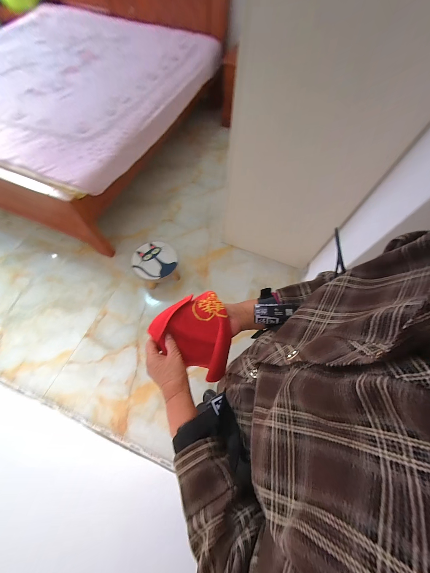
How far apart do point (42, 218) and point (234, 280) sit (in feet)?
4.251

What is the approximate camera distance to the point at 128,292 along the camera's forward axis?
129.0cm

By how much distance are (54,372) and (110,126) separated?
1445 mm

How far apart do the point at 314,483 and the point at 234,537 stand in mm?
152

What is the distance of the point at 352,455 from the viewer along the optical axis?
128 mm

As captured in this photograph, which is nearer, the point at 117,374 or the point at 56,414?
the point at 56,414

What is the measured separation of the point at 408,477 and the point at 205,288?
132.0 cm

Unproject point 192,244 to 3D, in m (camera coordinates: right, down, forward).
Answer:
(-0.157, -0.295, 1.459)

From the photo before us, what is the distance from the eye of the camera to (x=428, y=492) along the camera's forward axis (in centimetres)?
9.8

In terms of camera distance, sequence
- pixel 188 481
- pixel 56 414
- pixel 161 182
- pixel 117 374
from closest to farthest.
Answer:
pixel 188 481
pixel 56 414
pixel 117 374
pixel 161 182

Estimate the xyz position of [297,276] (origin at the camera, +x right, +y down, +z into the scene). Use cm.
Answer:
(54.7, -6.6, 138.7)

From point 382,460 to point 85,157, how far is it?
4.718 ft

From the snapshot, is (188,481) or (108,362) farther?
(108,362)

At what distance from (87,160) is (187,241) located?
27.02 inches

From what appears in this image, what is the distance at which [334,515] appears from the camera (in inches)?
4.26

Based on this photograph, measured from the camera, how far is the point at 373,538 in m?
0.097

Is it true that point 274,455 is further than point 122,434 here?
No

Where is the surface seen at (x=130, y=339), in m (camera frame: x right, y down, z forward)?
(-0.488, 0.307, 1.203)

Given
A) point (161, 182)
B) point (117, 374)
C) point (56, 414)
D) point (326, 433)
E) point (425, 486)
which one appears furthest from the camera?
point (161, 182)

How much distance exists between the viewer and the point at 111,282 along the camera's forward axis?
136.9 centimetres

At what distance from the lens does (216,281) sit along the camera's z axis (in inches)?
55.85

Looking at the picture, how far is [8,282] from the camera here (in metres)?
1.323

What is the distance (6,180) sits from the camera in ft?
3.459
